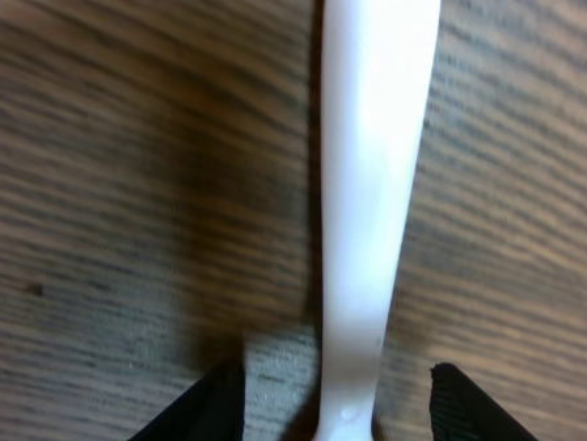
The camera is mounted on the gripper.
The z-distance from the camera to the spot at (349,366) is 0.093m.
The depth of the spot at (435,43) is 0.083m.
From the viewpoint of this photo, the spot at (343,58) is 0.079m away.
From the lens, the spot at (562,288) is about 0.100m away.
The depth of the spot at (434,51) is 0.086m.
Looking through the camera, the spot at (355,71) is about 0.079m away.
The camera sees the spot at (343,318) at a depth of 0.091m.
